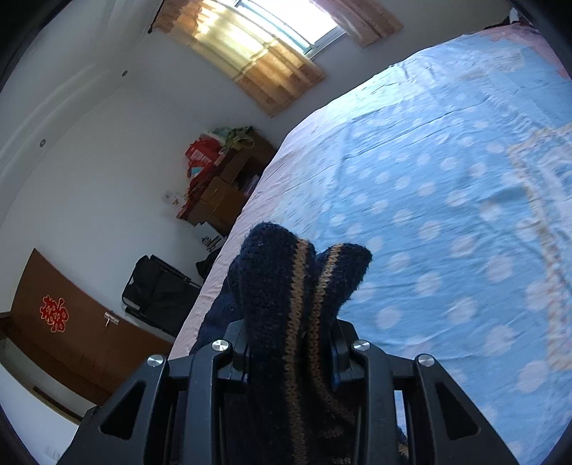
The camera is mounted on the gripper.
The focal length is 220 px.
Input: Is pixel 454,166 further away from the camera than pixel 134,105? Answer yes or no.
Output: No.
Input: Is pixel 207,92 further away from the camera than pixel 109,273? Answer yes or no.
Output: Yes.
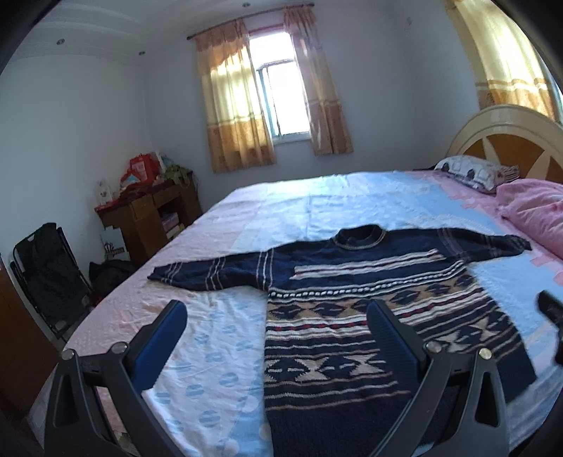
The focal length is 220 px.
Input: Is pixel 156,351 further away from the camera than pixel 189,88? Answer yes or no.
Output: No.
Input: Is pixel 204,289 further away from the camera than pixel 364,124? Answer yes or no.
Output: No.
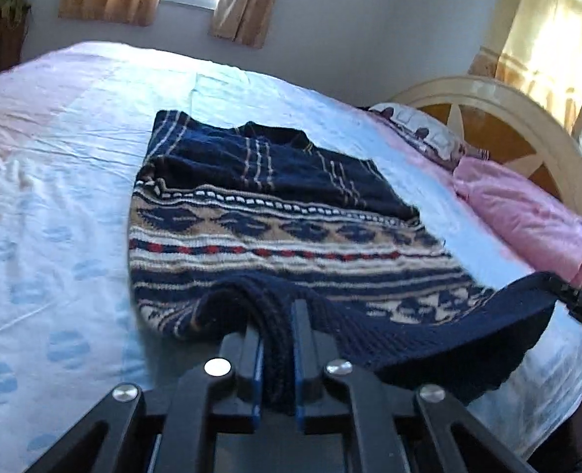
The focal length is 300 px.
Input: Is pixel 442,235 further away from the camera than pixel 75,169? Answer yes or no.
Output: Yes.
Input: Is pixel 515,255 further away from the camera than pixel 390,121? Answer yes or no.
Output: No.
